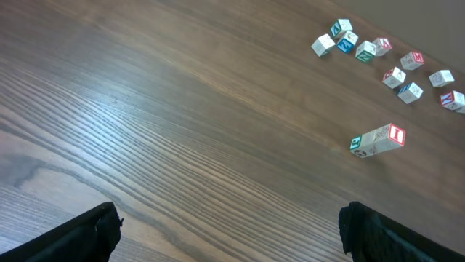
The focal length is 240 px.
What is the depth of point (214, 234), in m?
0.347
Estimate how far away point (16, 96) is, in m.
0.346
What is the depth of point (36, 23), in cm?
39.2
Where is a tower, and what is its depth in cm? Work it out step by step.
Pixel: (378, 140)
Endpoints: (349, 150), (404, 132)
Apparent span = √((404 - 349)² + (150 - 132)²) = 58 px
True span ≈ 9.5 cm
Distance from the camera = focal length · true span / apparent span = 240 · 9.5 / 58 = 39.3 cm
